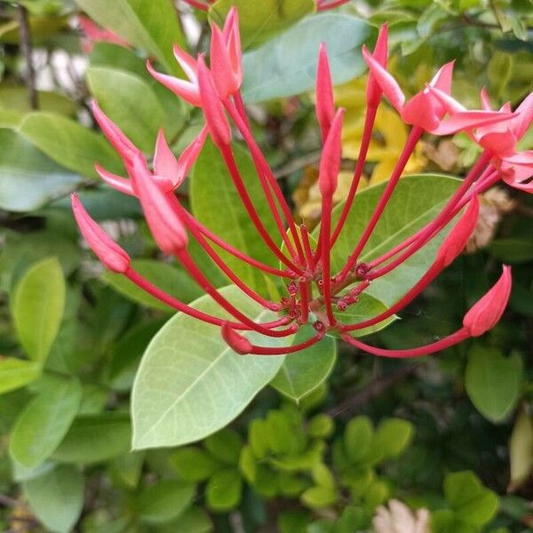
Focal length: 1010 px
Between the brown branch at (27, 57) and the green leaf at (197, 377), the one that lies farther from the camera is the brown branch.
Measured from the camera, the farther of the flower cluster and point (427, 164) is point (427, 164).
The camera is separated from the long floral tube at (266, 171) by 171 millimetres.
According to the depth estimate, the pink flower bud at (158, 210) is 147 millimetres from the camera.
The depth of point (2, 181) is 236 millimetres.
